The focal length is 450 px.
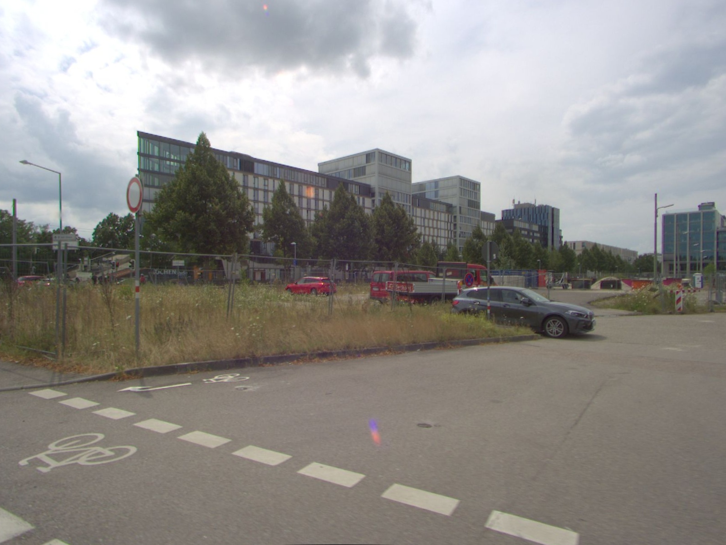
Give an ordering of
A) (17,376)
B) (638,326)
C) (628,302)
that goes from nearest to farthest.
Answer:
(17,376), (638,326), (628,302)

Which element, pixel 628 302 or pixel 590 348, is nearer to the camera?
pixel 590 348

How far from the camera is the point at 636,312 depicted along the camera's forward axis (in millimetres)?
25049

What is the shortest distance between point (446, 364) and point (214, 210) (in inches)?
1347

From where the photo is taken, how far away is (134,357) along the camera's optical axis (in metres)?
7.11

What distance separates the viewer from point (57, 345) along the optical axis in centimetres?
688

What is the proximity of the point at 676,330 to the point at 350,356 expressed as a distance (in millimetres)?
12422

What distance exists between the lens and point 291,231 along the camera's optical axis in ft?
162

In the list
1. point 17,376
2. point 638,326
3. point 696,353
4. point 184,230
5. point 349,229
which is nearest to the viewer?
point 17,376

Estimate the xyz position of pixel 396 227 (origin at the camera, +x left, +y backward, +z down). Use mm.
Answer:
(-4702, -64125, -6115)

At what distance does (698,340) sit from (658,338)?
0.90m

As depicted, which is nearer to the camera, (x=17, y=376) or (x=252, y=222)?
(x=17, y=376)

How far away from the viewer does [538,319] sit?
13610 mm

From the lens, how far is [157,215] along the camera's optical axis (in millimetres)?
40181

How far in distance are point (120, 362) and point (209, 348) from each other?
1.46 metres

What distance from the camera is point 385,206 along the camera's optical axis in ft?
213

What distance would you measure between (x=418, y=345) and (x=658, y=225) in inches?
1694

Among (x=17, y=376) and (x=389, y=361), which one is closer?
(x=17, y=376)

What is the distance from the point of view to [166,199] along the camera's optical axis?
40421mm

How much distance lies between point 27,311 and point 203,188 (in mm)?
34534

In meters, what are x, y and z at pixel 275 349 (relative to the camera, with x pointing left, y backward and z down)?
(1.66, -8.30, 1.40)

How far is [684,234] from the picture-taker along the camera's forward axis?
65.9 meters

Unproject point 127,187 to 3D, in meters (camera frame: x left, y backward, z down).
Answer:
(3.94, -7.24, -1.37)
